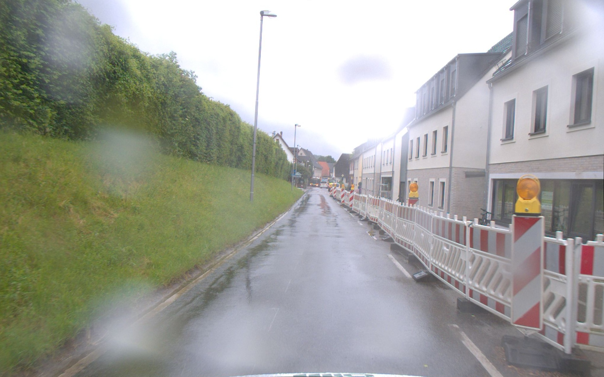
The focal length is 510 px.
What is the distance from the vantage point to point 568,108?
13.9 m

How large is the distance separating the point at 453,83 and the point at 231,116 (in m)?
13.4

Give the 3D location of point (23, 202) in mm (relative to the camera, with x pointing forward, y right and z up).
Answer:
(6265, -3499, -200)

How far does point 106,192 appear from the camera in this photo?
8.82m

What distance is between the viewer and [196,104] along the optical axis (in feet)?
74.7

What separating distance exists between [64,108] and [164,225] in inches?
185

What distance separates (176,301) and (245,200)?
14.2 meters

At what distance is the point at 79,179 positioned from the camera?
26.8ft

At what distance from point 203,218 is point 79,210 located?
4694mm

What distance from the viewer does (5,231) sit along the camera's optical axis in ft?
17.7

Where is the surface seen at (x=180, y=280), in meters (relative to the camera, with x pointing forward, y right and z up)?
(7.62, -1.90, -1.36)

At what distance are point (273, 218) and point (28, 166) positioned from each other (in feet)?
46.7

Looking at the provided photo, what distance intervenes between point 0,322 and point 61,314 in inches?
25.5

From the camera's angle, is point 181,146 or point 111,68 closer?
point 111,68

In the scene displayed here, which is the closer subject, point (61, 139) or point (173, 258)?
point (173, 258)

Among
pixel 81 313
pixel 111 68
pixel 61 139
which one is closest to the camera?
pixel 81 313

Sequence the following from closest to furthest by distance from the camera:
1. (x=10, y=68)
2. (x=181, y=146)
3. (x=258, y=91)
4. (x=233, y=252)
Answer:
1. (x=10, y=68)
2. (x=233, y=252)
3. (x=258, y=91)
4. (x=181, y=146)

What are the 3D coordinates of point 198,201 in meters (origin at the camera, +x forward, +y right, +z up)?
(13.81, -2.94, -0.41)

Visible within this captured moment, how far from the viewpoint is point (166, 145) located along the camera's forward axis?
2076 cm

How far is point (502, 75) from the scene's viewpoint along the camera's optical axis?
61.5 feet

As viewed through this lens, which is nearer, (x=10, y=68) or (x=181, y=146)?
(x=10, y=68)

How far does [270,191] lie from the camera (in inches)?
1344

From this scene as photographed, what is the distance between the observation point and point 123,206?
8.96 metres
